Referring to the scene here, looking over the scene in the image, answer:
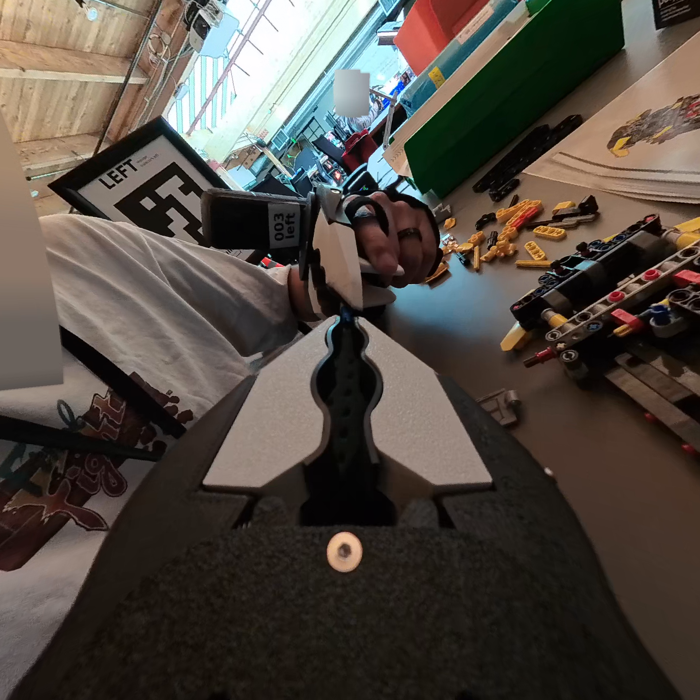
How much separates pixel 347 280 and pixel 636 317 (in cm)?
13.5

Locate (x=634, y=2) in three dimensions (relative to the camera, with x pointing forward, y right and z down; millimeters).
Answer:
(431, 418, -510)

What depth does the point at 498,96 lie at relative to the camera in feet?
1.276

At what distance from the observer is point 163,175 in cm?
57.4

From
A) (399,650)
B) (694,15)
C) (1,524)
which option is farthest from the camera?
(694,15)

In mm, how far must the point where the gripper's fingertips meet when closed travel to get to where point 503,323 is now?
138

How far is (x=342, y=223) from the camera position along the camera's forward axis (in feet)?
0.598

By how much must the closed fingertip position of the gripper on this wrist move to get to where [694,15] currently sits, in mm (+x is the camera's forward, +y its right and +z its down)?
(147, 352, -326)

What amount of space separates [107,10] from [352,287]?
5627 millimetres

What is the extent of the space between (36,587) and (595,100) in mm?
659

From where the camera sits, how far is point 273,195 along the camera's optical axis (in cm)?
25.7

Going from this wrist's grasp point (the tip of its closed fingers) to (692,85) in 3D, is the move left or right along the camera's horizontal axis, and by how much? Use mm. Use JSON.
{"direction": "right", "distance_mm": 281}

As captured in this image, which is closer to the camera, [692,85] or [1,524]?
[1,524]

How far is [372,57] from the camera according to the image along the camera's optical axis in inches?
165.79

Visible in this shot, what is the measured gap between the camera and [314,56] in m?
4.731

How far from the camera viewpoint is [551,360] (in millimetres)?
178

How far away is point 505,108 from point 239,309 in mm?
467

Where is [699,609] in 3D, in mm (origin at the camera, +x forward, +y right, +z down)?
(93, 111, 82)

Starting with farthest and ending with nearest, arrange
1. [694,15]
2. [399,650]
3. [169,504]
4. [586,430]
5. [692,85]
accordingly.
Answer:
[694,15] > [692,85] > [586,430] > [169,504] > [399,650]

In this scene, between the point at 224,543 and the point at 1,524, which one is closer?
the point at 224,543

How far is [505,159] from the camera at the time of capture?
38.6cm

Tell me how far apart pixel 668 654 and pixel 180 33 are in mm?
6148

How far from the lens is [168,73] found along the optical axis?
13.168 ft

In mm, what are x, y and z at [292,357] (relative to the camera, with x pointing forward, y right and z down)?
(104, -20, 3)

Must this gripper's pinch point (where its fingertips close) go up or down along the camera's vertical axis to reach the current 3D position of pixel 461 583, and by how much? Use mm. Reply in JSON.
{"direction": "down", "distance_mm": 52}

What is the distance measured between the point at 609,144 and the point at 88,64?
546.2 cm

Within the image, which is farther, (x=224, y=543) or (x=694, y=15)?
(x=694, y=15)
